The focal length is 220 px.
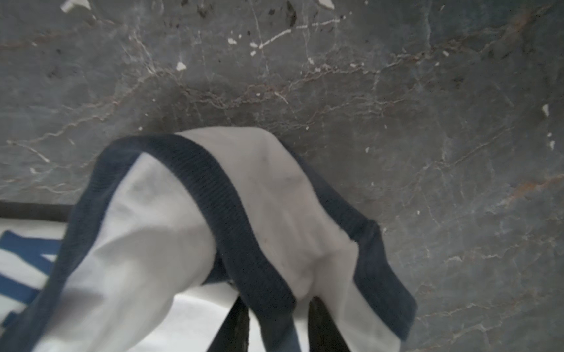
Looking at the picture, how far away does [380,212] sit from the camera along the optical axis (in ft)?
0.447

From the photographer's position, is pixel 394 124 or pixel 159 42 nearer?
pixel 159 42

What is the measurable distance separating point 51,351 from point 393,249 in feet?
0.582

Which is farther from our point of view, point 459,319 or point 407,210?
point 459,319

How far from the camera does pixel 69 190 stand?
10.4 centimetres

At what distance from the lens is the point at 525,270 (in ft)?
0.548

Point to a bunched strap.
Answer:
[268, 193]

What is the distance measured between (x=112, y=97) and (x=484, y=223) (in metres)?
0.232

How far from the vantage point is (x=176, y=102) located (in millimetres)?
106

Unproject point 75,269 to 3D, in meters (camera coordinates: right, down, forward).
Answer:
(-0.082, 0.035, 0.088)

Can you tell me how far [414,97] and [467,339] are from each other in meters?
0.179

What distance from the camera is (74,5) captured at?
0.093 m

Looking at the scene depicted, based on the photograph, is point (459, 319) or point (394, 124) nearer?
point (394, 124)

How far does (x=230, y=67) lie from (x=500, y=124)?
0.549 feet

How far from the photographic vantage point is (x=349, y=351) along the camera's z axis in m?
0.064

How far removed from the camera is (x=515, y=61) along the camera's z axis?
0.134m

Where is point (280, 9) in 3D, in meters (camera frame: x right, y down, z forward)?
(-0.001, -0.075, 0.107)

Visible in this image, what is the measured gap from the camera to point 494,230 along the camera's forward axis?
0.508 ft
